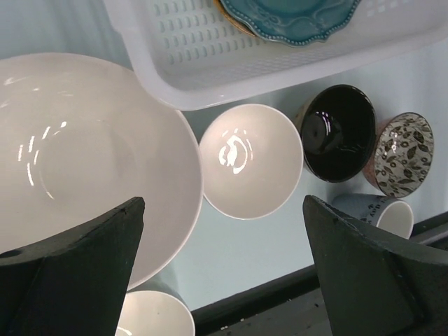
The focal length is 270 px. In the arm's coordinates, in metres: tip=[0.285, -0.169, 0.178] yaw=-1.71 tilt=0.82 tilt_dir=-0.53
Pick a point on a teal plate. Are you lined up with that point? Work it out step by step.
Teal plate: pixel (293, 17)
Spot straight below the gripper: (180, 174)
Error right in the image ≈ 0.136 m
Error up in the image ≈ 0.160 m
Image right, in the arm's axes = (cos(yaw), sin(yaw)) = (cos(-1.71), sin(-1.71)) = (-0.139, -0.990)
Image up, in the arm's axes = (-sin(yaw), cos(yaw)) = (0.990, -0.139)
Move = error right × image right + error up × image up = 0.136 × (-0.139, -0.990) + 0.160 × (0.990, -0.139) = (0.139, -0.157) m
Target = tip + move = (0.285, -0.169) + (0.139, -0.157) = (0.424, -0.326) m
Distance to move = √(0.139² + (-0.157)²) = 0.210 m
Lined up (within 0.02 m)? 0.210 ≥ 0.02, so no
